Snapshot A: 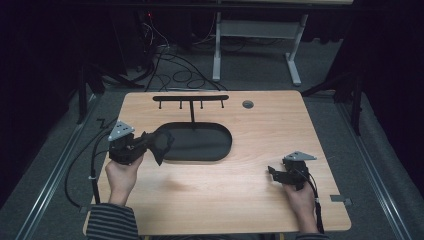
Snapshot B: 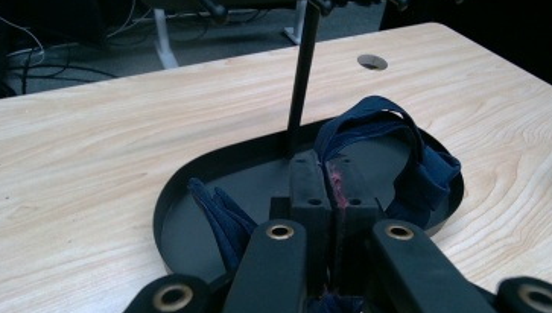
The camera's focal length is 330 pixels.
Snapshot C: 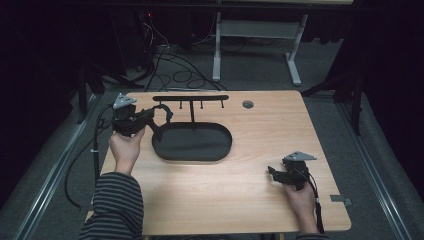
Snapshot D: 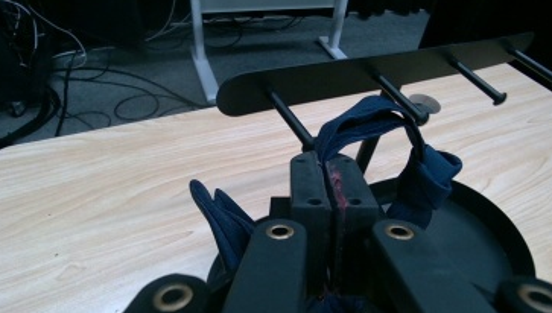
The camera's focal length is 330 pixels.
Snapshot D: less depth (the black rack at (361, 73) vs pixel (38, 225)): The black rack at (361, 73).
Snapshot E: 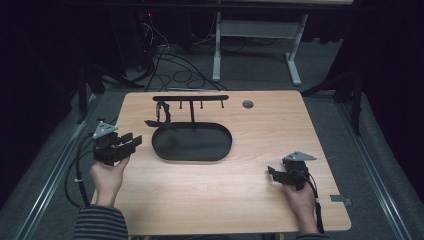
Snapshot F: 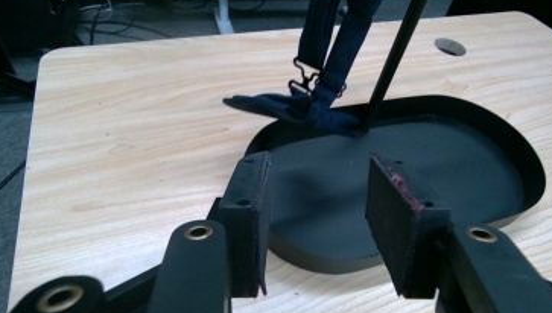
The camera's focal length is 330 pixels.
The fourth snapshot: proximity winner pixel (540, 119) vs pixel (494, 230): Pixel (494, 230).
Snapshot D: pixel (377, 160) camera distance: 399 mm.
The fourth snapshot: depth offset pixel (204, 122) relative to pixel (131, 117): -924 mm.
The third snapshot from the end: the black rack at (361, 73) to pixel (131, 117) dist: 1332 mm.
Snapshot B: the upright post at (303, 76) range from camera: 279 mm.
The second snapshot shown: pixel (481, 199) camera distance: 339 mm.
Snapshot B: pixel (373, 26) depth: 2144 mm.
